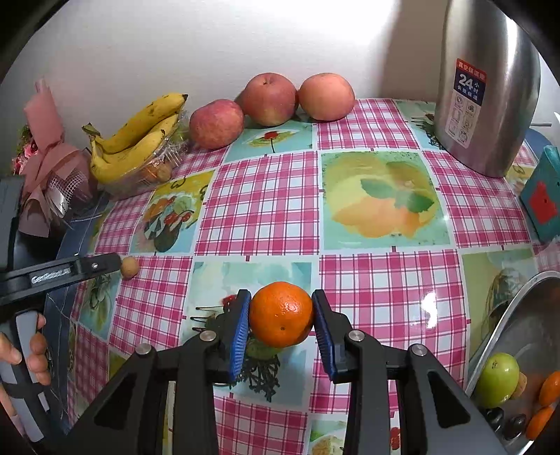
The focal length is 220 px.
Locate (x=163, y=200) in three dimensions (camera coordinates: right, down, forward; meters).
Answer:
(-0.160, -0.056, 0.264)

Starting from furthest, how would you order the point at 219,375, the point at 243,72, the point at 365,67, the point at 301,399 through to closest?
the point at 243,72 → the point at 365,67 → the point at 301,399 → the point at 219,375

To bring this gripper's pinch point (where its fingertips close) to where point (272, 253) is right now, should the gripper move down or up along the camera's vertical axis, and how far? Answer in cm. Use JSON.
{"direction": "up", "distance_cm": 2.6}

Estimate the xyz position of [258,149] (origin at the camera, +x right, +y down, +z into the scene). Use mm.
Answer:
(-26, -115, 254)

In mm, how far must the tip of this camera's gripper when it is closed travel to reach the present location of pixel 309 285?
40

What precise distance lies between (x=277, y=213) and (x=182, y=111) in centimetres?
25.3

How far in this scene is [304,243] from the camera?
178 mm

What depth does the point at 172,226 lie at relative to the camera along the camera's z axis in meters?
0.232

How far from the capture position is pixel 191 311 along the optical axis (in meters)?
0.179

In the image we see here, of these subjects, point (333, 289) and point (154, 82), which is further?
point (154, 82)

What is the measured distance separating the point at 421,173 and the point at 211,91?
0.327 metres

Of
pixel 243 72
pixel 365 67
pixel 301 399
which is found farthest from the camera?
pixel 243 72

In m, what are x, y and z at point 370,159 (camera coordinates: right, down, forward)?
(0.096, -0.085, 0.199)

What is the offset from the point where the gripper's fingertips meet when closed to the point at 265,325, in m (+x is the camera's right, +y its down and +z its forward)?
(-0.008, 0.007, -0.024)

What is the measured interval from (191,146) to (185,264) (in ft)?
0.695

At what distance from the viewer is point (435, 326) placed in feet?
0.389

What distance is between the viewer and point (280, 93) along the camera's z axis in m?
0.230

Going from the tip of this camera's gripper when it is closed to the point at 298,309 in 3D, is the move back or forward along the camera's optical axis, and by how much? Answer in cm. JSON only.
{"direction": "back", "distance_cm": 2.2}

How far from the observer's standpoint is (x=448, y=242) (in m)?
0.141

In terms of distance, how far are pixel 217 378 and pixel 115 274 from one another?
0.266 metres

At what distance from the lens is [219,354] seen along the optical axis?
0.071 metres

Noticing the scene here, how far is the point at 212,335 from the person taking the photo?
0.254ft

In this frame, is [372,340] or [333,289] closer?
[372,340]

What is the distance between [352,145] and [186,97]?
0.798ft

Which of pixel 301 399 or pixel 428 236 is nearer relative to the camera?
pixel 301 399

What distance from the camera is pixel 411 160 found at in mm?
186

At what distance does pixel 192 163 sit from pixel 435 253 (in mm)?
322
